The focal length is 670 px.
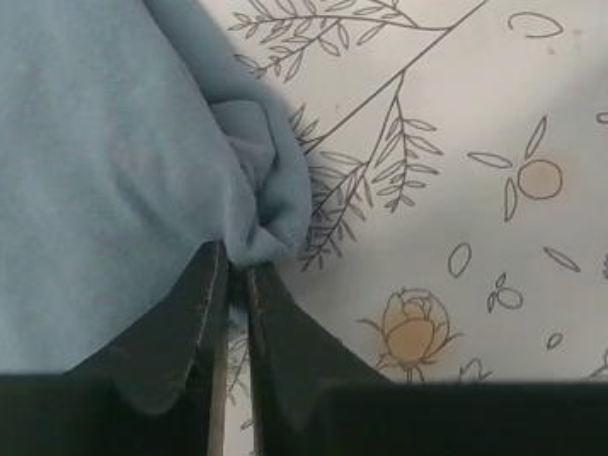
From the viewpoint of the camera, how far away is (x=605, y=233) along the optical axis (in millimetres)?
151

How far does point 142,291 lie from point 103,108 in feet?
0.169

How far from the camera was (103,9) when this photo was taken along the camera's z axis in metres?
0.167

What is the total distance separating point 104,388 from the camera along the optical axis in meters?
0.041

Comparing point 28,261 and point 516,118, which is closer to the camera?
point 516,118

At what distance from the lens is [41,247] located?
0.185 meters

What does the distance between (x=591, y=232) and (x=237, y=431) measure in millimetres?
105

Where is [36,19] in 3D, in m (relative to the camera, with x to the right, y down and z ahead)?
(-0.073, -0.057, 0.173)

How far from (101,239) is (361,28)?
0.294 feet

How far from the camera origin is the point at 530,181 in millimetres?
153

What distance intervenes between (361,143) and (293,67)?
25mm

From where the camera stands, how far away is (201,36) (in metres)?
0.166

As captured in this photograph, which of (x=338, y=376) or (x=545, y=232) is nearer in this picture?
(x=338, y=376)

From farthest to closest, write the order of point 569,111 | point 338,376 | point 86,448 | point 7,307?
point 7,307
point 569,111
point 338,376
point 86,448

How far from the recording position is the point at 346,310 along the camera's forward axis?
0.565ft

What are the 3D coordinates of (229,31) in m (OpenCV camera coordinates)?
(-0.019, -0.050, 0.165)

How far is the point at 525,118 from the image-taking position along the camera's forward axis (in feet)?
0.494

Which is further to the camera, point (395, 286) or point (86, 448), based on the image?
point (395, 286)

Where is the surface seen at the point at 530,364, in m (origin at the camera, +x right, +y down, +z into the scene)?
(0.052, 0.031, 0.162)

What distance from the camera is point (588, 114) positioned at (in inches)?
5.79

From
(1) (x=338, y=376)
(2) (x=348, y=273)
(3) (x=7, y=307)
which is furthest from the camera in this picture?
(3) (x=7, y=307)

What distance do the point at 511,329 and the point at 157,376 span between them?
106 mm
